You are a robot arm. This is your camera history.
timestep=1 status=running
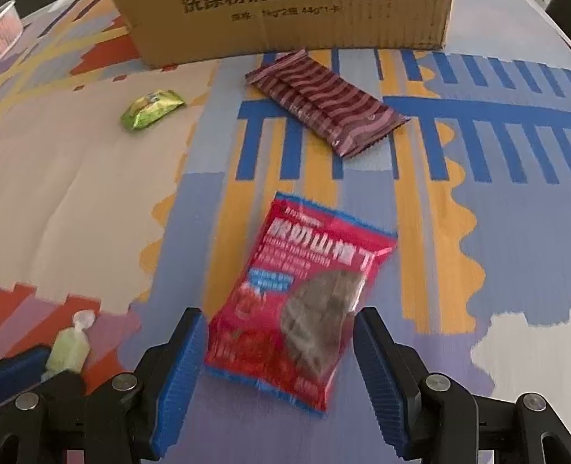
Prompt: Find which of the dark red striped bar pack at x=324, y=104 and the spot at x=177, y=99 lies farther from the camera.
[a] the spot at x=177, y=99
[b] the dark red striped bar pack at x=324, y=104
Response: [a]

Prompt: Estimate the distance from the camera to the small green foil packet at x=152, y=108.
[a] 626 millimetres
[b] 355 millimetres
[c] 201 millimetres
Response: [c]

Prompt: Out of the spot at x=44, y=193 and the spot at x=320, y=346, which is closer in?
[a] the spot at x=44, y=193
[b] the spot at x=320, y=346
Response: [b]

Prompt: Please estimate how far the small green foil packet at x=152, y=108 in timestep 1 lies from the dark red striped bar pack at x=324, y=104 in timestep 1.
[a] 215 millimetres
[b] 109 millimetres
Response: [b]

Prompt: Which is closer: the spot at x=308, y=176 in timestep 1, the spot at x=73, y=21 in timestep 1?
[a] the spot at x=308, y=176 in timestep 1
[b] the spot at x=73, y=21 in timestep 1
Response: [a]

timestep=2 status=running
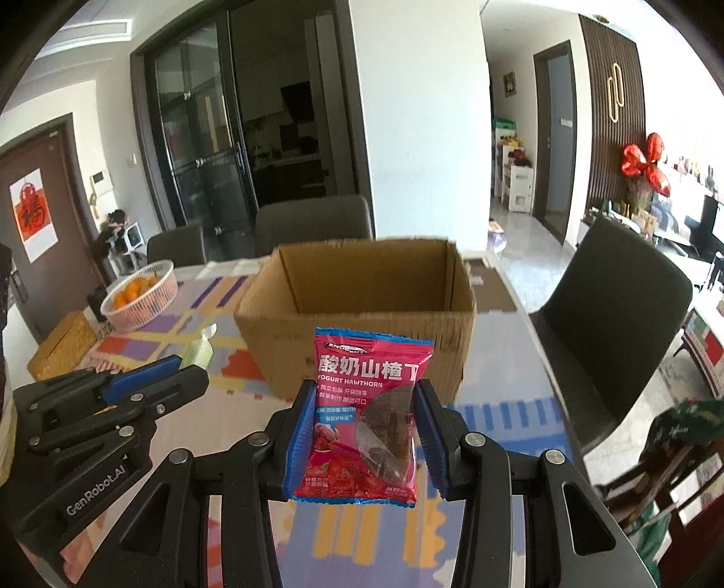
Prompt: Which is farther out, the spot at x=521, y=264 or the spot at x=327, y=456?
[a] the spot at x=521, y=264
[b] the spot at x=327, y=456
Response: [a]

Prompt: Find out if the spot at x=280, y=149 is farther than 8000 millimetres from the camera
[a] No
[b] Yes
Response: [a]

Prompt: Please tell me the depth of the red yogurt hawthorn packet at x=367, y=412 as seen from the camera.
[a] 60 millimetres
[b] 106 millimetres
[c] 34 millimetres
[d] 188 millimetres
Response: [b]

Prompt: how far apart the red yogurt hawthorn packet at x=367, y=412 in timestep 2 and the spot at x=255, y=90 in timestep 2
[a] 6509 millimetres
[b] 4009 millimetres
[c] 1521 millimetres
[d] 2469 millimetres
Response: [b]

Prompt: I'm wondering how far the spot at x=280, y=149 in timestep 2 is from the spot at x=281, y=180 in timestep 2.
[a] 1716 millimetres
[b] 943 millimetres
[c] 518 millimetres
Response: [c]

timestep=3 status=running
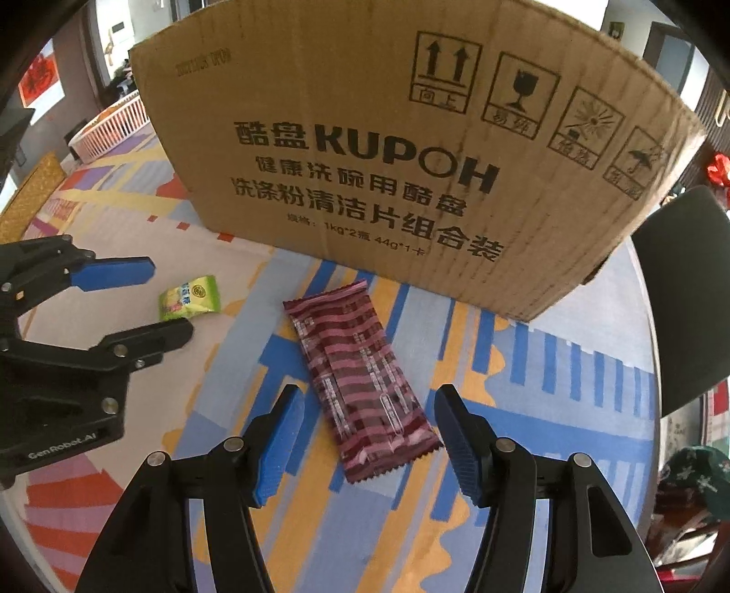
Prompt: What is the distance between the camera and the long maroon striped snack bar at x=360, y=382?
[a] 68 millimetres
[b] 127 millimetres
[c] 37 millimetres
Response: [b]

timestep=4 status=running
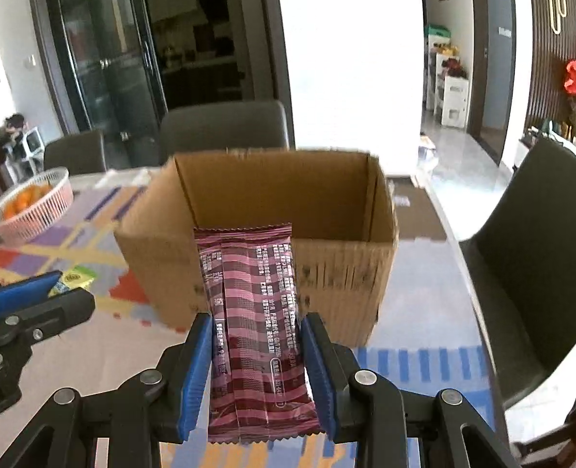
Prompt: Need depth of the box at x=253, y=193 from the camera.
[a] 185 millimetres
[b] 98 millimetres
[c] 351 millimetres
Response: [c]

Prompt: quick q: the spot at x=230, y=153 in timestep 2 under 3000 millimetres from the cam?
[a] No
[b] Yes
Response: [b]

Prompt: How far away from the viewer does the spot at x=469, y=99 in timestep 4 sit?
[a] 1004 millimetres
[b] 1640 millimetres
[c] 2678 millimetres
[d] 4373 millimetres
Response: [c]

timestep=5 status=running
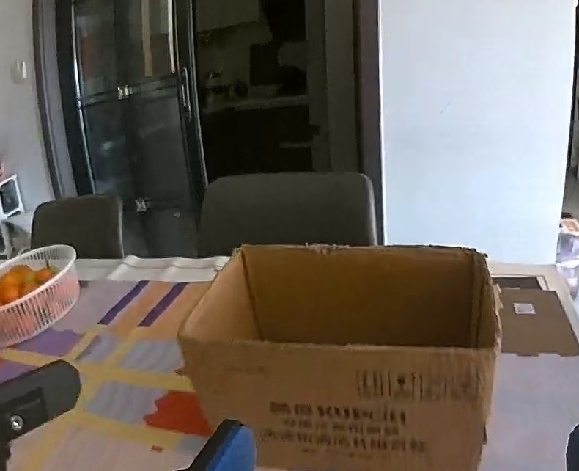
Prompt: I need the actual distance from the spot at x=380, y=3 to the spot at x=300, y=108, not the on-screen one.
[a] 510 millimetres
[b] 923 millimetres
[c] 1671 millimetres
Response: [c]

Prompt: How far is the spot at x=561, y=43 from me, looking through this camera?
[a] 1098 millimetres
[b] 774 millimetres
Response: [a]

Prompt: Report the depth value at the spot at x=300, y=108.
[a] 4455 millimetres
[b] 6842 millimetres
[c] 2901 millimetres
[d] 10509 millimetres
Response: [c]

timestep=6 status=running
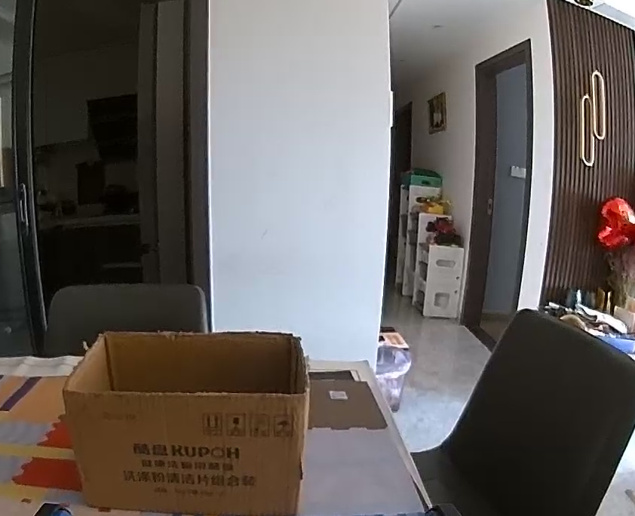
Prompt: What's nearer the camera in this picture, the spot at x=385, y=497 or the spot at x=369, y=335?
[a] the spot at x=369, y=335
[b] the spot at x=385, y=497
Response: [b]

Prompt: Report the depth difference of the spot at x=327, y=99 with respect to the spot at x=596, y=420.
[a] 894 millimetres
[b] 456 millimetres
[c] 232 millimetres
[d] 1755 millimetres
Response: [a]

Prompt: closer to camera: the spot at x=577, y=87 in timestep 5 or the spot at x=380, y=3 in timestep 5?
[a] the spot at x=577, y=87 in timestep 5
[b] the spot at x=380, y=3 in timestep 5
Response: [b]

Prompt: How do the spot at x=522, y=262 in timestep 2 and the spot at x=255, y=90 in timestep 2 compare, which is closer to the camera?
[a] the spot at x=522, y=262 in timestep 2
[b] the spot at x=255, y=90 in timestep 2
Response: [a]

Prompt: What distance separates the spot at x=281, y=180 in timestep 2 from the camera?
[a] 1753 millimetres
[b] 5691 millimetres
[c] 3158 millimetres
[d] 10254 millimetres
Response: [c]

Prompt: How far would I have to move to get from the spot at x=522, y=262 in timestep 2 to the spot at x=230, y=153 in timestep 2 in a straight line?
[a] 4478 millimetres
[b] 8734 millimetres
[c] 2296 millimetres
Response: [c]

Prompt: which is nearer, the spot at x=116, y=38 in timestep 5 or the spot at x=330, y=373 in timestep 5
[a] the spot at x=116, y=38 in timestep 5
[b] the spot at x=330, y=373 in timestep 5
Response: [b]

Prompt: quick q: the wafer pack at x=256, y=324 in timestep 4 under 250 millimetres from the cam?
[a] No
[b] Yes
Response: [b]

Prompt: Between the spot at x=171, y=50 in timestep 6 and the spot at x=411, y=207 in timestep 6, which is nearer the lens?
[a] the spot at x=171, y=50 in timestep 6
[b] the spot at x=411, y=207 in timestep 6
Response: [a]

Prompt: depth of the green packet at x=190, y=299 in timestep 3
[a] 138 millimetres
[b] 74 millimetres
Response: [a]

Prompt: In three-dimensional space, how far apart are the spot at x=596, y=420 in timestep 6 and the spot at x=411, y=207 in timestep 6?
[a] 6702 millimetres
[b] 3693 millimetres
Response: [b]

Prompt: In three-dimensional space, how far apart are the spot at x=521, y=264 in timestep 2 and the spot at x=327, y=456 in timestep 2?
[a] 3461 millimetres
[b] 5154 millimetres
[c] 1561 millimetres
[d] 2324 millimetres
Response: [d]

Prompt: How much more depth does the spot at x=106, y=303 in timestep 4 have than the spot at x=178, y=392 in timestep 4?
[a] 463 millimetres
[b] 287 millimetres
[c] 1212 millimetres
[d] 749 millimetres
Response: [b]

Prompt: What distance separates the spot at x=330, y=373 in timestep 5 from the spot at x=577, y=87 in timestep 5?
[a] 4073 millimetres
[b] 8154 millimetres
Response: [a]

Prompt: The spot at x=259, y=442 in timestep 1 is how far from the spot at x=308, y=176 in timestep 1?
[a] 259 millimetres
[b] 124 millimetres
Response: [b]

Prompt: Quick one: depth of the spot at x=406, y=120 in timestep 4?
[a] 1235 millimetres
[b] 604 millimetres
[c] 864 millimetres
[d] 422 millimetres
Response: [a]

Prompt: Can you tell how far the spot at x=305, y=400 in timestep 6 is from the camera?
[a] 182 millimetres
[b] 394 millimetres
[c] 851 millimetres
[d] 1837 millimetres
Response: [b]

